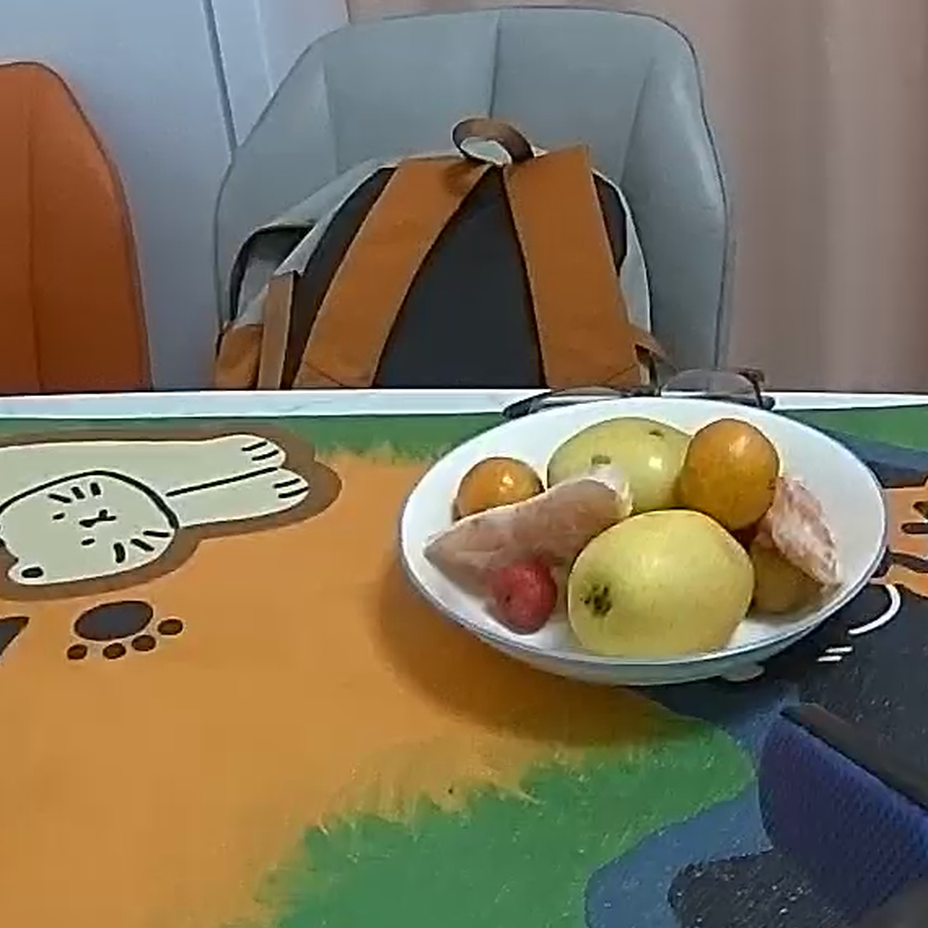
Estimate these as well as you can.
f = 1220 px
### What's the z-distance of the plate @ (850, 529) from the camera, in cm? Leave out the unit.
47.0

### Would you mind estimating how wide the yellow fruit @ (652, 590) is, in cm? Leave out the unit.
6.8

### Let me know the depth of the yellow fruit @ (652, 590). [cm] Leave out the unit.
41.5

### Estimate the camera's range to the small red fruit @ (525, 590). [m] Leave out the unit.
0.478

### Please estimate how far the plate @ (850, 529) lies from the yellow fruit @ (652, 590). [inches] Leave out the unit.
4.5

